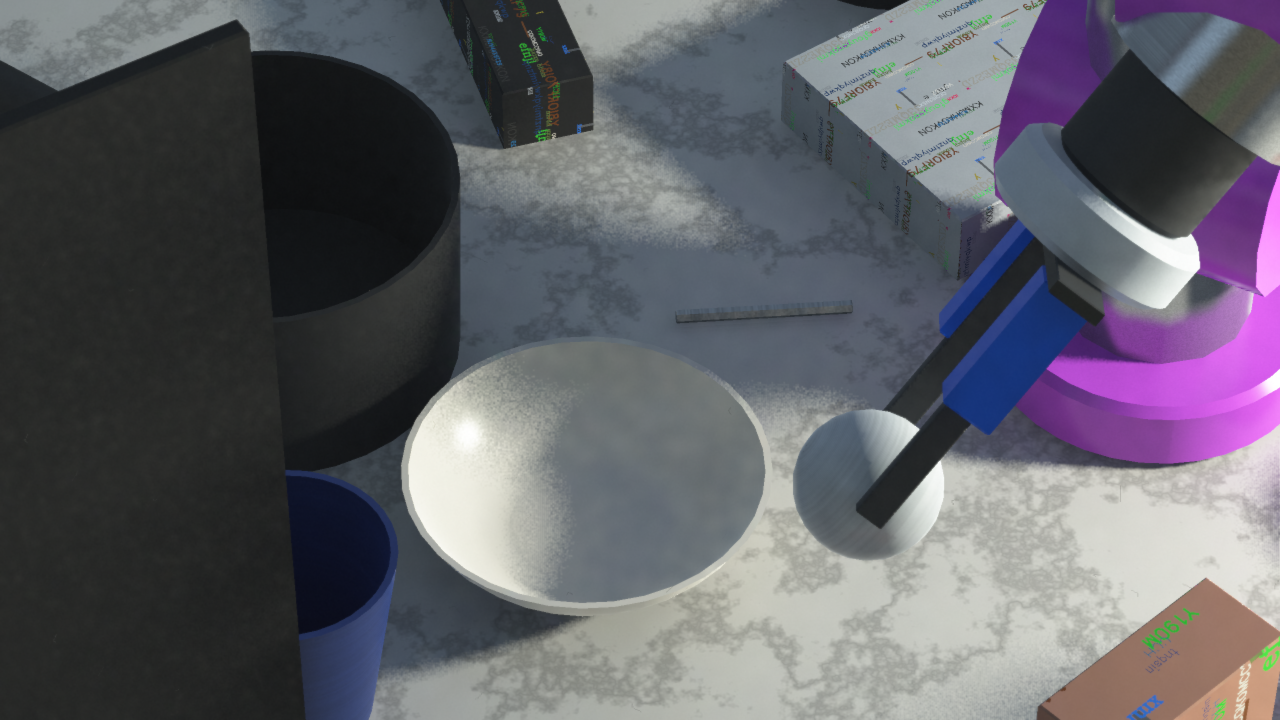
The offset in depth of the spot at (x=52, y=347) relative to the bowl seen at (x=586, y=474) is -0.47 m.
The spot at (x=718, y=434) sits 1.85 m from the camera.
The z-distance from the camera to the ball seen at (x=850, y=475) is 1.56 m.
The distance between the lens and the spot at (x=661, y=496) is 1.85 m.
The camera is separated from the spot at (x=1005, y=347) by 1.52 m.
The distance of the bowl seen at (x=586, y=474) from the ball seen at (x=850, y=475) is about 0.32 m.
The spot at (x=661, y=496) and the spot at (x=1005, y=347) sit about 0.36 m from each other.
